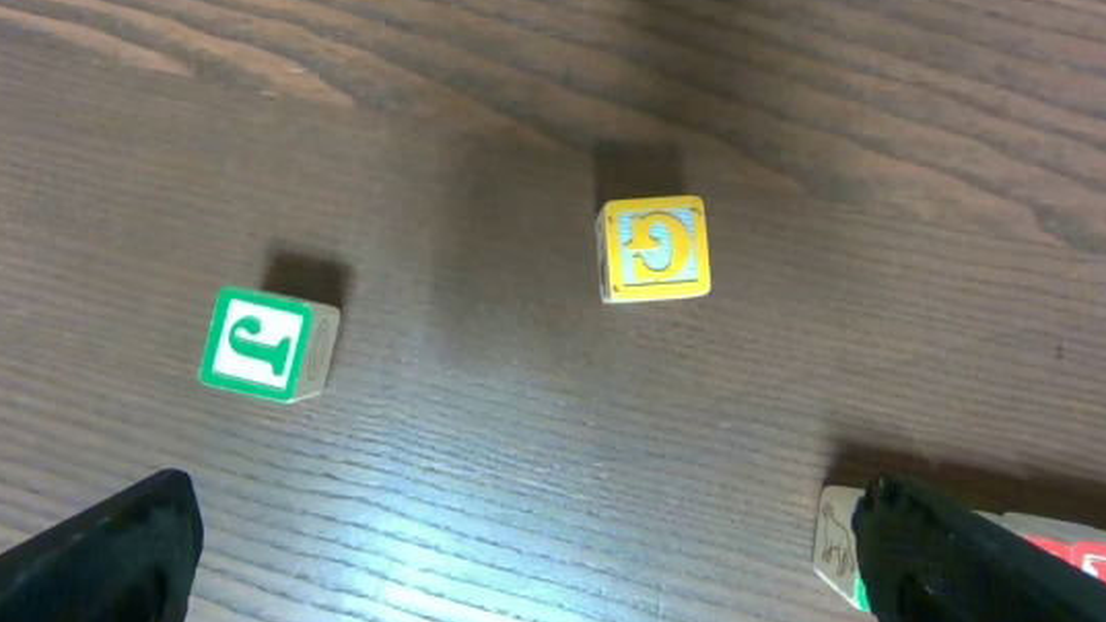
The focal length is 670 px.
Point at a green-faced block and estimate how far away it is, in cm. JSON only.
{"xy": [266, 355], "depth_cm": 20.1}
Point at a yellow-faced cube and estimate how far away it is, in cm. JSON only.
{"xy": [651, 235], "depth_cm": 20.2}
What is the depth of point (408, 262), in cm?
23.3
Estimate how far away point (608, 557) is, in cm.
22.5
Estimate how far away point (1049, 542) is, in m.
0.196
